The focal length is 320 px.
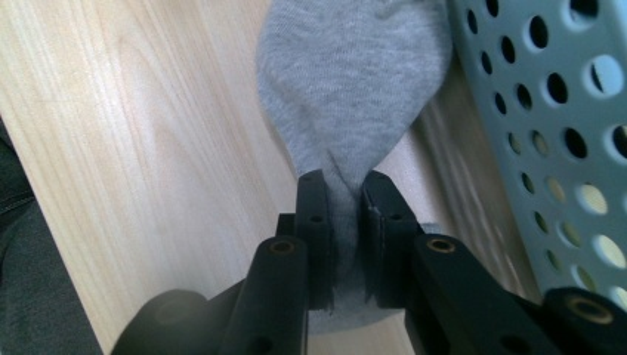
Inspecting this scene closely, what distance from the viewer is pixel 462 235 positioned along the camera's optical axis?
0.139m

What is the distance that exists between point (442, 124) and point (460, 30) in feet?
0.129

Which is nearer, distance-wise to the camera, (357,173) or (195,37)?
(357,173)

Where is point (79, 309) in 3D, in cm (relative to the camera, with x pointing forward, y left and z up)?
(24.3, 17.8, -10.1)

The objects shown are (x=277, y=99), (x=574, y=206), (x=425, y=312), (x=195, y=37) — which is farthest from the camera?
(x=195, y=37)

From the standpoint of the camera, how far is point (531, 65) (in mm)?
87

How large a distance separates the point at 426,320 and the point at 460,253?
0.052 feet

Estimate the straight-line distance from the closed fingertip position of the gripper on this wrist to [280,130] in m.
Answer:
0.034

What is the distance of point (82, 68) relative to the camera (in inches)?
5.72

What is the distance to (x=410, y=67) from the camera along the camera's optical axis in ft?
0.340

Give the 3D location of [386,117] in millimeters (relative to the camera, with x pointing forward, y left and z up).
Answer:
(104, -24, 19)

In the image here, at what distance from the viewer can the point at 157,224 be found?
14.9 centimetres

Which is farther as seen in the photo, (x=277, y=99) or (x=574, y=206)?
(x=277, y=99)

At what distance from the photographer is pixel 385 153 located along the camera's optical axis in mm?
105

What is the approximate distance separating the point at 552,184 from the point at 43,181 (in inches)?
8.18

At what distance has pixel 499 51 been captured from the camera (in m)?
0.100

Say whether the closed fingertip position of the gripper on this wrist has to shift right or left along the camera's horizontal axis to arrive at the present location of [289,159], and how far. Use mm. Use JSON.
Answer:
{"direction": "left", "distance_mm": 19}

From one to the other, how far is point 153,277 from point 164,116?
0.249 feet

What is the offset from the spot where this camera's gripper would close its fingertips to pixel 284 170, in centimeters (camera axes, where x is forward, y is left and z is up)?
(3.0, 2.1, 0.9)

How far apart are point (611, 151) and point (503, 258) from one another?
0.080 m

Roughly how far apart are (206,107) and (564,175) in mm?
133

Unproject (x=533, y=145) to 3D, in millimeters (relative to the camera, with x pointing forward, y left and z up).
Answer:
(100, -69, 10)

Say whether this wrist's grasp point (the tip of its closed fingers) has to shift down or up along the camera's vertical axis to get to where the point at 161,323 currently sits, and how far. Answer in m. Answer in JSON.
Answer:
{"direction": "down", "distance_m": 0.018}

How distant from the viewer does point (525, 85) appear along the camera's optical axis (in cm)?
9.2

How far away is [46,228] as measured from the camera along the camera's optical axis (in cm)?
25.7

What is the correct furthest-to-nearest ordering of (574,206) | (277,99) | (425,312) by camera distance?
(277,99), (574,206), (425,312)

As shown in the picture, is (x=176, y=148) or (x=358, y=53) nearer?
(x=358, y=53)
